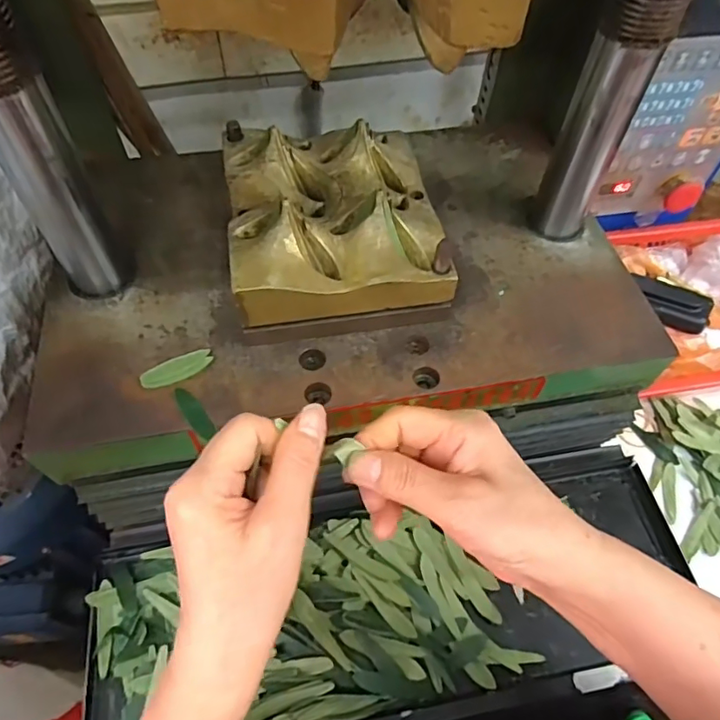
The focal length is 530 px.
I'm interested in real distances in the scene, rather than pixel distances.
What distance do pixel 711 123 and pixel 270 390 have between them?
0.53 meters

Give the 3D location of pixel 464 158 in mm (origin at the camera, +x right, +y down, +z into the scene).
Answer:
(112, -215, 567)

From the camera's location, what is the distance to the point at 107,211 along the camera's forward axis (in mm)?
496

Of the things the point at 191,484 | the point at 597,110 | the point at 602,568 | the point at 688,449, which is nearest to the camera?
the point at 191,484

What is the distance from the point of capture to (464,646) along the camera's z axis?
43.1 centimetres

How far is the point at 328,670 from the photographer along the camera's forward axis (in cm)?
40.7

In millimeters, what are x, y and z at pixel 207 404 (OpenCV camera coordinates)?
(-114, 33, 397)

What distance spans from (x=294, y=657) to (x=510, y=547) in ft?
0.84

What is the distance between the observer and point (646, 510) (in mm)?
499

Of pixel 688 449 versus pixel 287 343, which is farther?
pixel 688 449

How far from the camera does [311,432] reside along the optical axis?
0.25 metres

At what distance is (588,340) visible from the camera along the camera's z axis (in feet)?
1.42

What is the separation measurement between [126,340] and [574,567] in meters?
0.36

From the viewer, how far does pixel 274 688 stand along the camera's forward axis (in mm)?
401

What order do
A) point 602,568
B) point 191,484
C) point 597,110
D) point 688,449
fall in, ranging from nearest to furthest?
1. point 191,484
2. point 602,568
3. point 597,110
4. point 688,449

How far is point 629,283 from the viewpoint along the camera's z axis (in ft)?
1.55

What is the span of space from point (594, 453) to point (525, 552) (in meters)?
0.33

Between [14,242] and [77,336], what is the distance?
5.84 inches

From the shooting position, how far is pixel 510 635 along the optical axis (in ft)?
1.45

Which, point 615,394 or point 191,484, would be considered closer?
point 191,484

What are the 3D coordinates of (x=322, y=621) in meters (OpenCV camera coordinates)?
(-0.030, 0.206, 0.419)

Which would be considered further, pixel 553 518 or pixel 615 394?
pixel 615 394

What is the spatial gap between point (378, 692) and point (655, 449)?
382 millimetres
